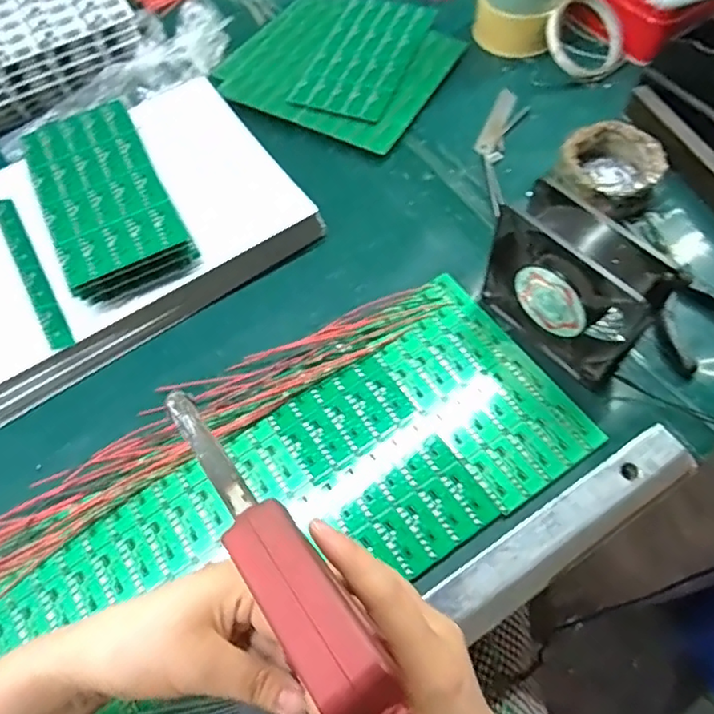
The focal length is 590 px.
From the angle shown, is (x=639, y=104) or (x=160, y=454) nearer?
(x=160, y=454)

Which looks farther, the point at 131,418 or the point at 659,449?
the point at 131,418

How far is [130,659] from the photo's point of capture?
0.850 ft

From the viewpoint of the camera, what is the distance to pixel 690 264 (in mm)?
510

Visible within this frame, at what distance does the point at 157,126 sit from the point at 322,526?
1.709 ft

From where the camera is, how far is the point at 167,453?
1.464ft

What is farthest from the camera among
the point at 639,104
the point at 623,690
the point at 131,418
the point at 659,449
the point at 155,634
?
the point at 623,690

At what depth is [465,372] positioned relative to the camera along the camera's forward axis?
1.561 feet

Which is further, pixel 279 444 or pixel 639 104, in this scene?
pixel 639 104

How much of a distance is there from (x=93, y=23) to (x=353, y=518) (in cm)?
56.8

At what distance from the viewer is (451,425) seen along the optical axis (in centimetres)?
45.3

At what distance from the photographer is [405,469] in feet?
1.438

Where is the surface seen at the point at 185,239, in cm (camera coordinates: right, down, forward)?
(-13.8, -9.5, 46.8)

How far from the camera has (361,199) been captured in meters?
0.575

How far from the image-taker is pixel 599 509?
16.18 inches

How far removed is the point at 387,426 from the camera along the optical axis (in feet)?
1.499

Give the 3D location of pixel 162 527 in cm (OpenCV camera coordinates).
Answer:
(-14.2, 12.5, 42.3)

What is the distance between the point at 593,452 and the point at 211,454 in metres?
0.297

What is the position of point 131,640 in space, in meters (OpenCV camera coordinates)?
(-0.102, 0.128, 0.261)

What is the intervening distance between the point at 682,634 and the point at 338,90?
0.876 metres

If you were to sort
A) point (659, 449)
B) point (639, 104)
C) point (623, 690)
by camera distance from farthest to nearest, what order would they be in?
point (623, 690) > point (639, 104) > point (659, 449)

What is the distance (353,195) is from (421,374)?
0.684 feet

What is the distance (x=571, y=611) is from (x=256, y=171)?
0.827 meters
